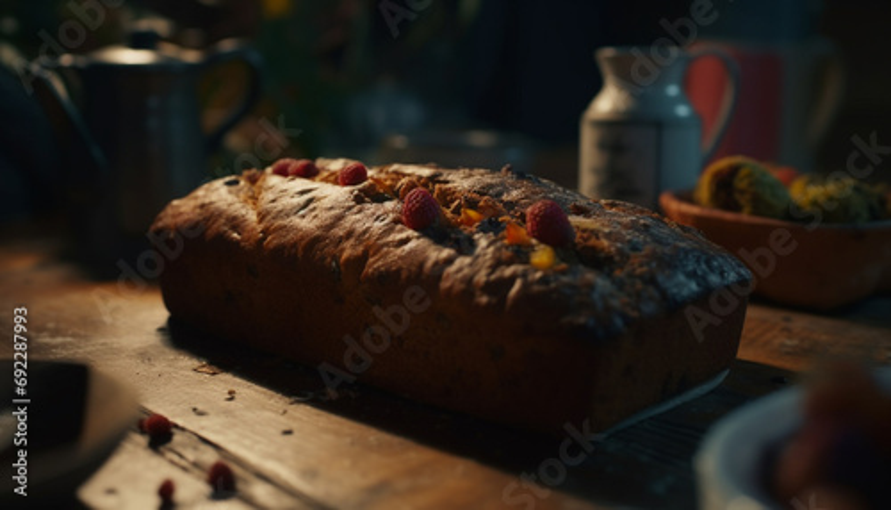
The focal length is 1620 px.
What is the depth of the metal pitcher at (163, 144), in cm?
101.5
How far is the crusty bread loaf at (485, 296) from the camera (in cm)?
73.5
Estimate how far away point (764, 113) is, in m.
1.11
